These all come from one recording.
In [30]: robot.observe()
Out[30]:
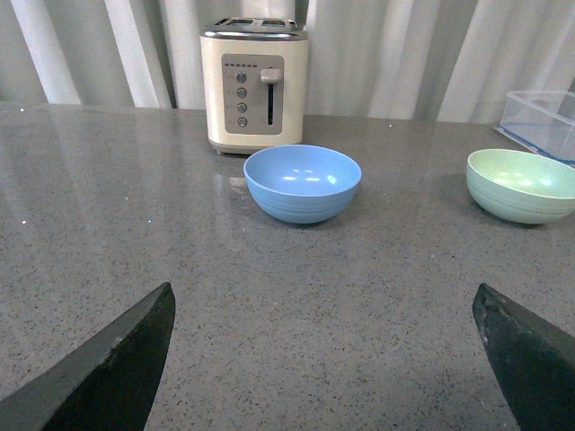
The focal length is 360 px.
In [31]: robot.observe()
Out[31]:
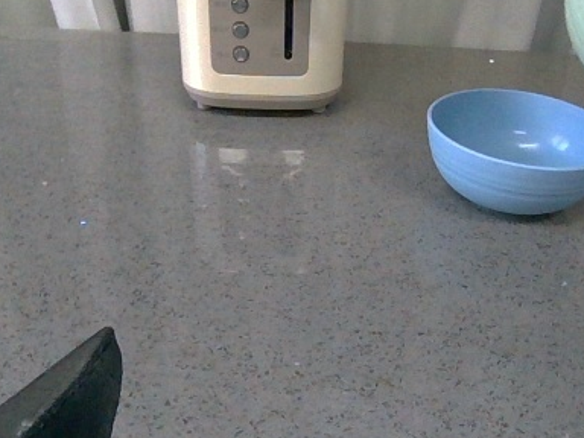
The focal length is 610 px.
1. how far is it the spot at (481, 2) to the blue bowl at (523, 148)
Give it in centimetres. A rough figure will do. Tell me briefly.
Approximately 34 centimetres.
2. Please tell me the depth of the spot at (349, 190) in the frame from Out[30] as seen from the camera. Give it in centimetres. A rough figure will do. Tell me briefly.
38 centimetres, roughly.
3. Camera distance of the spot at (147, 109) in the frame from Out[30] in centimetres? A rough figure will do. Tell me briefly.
78 centimetres from the camera.
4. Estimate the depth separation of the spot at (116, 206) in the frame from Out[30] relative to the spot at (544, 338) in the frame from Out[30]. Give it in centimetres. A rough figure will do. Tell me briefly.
That's about 36 centimetres.
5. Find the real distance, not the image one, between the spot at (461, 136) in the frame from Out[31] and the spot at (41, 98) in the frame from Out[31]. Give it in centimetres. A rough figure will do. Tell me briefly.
40 centimetres or so.
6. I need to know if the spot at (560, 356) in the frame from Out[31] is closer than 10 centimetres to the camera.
No
